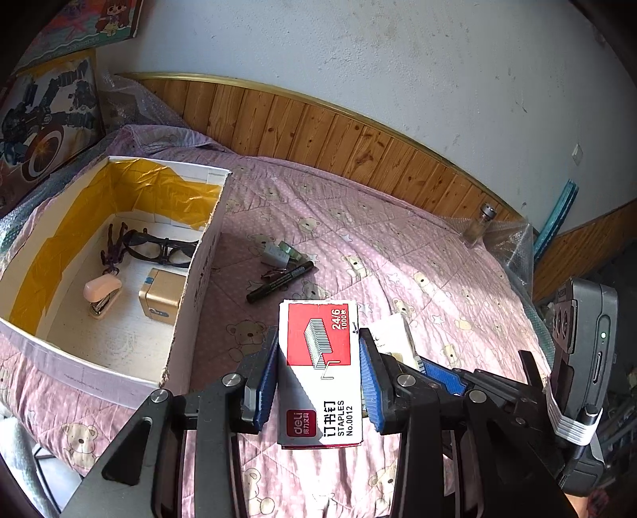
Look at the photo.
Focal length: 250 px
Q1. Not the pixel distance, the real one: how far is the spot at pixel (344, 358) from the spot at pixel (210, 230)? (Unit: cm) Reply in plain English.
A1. roughly 19.8 cm

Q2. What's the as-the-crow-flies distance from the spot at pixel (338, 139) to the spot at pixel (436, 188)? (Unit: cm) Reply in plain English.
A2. Approximately 39.0 cm.

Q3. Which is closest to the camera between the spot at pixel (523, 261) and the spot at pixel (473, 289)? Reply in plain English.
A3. The spot at pixel (473, 289) is nearer the lens.

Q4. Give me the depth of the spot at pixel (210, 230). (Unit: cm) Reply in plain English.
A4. Roughly 23.4 cm.

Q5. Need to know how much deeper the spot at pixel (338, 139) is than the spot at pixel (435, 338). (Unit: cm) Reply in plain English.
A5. About 25.9 cm.

